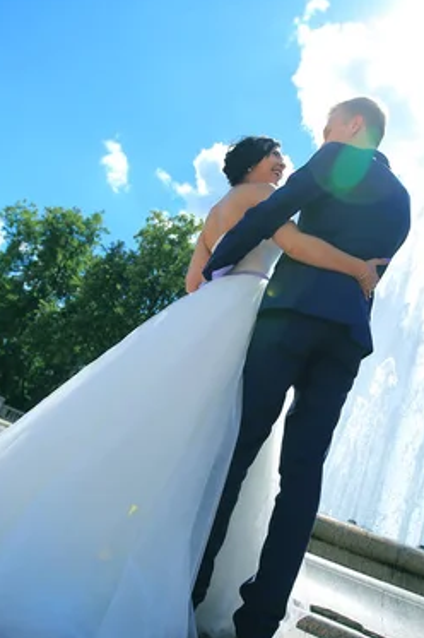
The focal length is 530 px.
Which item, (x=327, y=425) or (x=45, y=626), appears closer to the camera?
(x=45, y=626)

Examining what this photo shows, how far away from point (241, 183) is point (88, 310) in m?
28.4

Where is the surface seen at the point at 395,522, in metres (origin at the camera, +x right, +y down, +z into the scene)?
(4.91, 5.43, 13.58)

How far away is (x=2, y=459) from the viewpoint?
88.5 inches

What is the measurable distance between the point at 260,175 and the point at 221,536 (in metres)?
1.95

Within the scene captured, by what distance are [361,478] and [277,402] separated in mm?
11379

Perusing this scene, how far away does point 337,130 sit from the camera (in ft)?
8.79

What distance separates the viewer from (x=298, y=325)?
233cm

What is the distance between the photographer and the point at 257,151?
3.09 meters

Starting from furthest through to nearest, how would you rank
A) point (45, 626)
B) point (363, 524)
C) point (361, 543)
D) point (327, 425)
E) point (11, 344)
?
point (11, 344) → point (363, 524) → point (361, 543) → point (327, 425) → point (45, 626)

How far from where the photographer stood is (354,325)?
2.26 metres

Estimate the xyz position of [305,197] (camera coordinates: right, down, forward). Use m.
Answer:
(0.43, -0.54, 2.44)

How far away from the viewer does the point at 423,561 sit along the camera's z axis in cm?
542

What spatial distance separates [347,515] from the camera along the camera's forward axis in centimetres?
1176

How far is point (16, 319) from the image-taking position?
36495 mm

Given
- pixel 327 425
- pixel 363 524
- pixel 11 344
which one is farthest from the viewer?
pixel 11 344

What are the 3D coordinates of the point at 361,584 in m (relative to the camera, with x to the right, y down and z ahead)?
(1.35, 2.38, 4.53)

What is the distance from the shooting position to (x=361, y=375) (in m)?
14.7

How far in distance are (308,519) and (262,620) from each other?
1.51 feet

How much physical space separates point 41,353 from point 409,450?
22.9m

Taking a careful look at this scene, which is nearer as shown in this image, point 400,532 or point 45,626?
point 45,626

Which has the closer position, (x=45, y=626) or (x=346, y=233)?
(x=45, y=626)

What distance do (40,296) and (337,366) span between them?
121ft
